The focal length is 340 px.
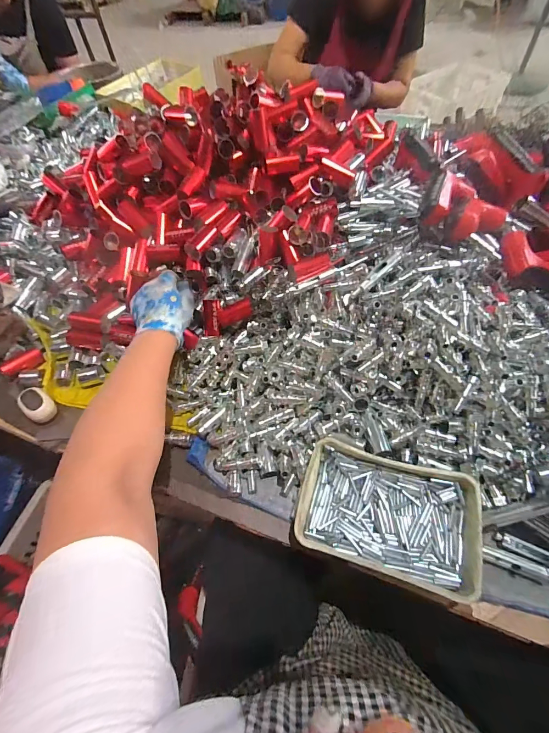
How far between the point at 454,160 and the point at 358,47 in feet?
2.811

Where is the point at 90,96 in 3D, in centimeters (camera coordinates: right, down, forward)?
(-57.3, -83.8, 105.2)

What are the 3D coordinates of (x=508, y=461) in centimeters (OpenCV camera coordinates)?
(29.7, 12.1, 42.9)

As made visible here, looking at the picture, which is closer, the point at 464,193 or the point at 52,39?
the point at 464,193

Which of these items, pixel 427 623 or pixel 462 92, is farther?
pixel 462 92

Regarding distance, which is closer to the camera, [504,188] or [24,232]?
[504,188]

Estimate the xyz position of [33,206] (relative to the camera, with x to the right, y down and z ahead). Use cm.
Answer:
(-48.9, -32.4, 68.5)

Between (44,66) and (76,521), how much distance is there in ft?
6.846

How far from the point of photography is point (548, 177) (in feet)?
1.722

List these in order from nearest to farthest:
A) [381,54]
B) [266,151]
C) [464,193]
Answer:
[464,193], [266,151], [381,54]

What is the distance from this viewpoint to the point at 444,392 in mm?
455

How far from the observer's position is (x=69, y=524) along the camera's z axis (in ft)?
0.877

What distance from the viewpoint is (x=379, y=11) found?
1.023m

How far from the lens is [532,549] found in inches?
15.65

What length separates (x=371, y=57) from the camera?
3.820 ft

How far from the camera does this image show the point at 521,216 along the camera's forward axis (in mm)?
546

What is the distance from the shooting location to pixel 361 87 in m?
1.075

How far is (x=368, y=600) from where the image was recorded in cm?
73.2

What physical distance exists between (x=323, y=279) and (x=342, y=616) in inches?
21.65

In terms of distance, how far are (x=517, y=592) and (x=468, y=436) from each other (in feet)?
0.586

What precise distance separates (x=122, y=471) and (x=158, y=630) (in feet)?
0.440

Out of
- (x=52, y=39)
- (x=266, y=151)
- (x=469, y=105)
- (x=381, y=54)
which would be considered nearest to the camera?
(x=266, y=151)

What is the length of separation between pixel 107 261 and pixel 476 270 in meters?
0.636
